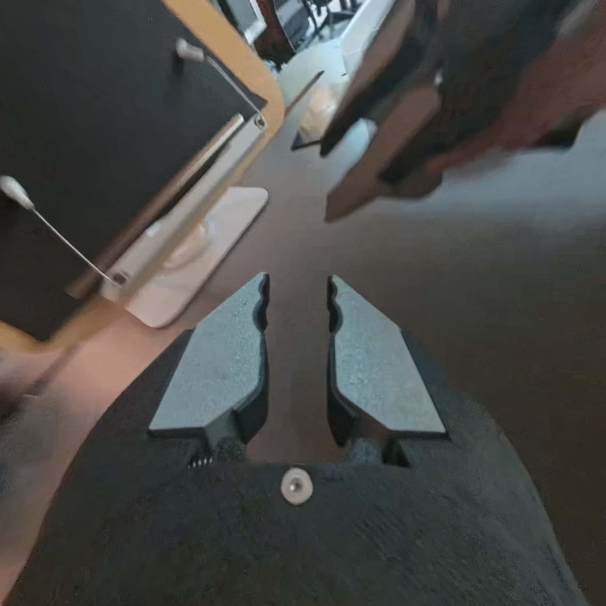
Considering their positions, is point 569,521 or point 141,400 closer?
point 141,400

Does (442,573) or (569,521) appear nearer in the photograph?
(442,573)

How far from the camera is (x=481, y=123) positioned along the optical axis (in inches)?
4.23

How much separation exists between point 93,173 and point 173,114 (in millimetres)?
86

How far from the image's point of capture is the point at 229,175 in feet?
0.800

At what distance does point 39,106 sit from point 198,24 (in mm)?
162

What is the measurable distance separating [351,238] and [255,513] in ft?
0.768

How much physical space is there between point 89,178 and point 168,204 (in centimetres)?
5.5

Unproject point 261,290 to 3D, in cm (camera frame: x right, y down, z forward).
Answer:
(-1.8, -0.6, 11.7)

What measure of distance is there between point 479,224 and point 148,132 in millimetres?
279

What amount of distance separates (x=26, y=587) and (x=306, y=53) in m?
0.870

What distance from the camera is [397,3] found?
0.142 m

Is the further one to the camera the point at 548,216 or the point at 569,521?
the point at 548,216

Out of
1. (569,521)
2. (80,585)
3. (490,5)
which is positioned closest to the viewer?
(80,585)

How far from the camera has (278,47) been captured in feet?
7.171

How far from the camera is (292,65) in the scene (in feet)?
2.049

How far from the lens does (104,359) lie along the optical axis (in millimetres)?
303

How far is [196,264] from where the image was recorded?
328mm

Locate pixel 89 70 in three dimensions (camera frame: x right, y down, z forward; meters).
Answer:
(-0.167, -0.182, 0.204)

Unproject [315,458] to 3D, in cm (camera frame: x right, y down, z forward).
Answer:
(0.8, 9.6, 16.5)

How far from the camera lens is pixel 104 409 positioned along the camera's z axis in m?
0.259

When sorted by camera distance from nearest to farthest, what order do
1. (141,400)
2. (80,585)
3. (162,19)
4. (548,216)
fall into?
(80,585), (141,400), (548,216), (162,19)

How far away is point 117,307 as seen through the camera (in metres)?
0.205
